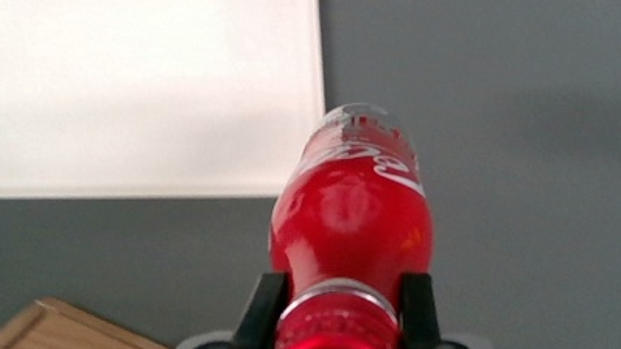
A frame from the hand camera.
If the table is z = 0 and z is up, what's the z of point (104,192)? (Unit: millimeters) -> It's 0 mm up.
